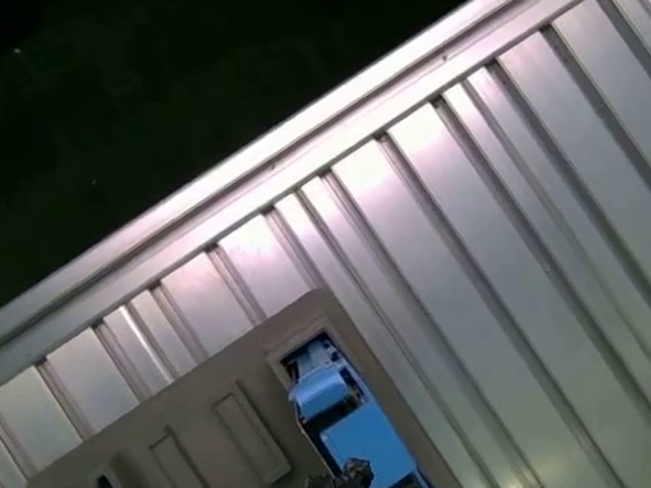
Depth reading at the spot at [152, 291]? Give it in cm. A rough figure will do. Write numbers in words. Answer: thirty-five centimetres
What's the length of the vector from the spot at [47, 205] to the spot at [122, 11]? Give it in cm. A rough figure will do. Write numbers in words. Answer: forty centimetres
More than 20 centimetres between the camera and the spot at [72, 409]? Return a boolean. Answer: true
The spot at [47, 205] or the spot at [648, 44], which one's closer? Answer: the spot at [648, 44]
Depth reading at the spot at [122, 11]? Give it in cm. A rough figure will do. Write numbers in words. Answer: one hundred fifteen centimetres
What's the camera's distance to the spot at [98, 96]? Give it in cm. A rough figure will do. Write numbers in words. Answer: one hundred fourteen centimetres
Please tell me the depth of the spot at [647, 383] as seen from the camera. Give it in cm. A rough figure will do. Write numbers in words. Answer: thirty-six centimetres
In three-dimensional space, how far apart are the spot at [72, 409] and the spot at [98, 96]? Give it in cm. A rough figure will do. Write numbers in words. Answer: ninety-three centimetres
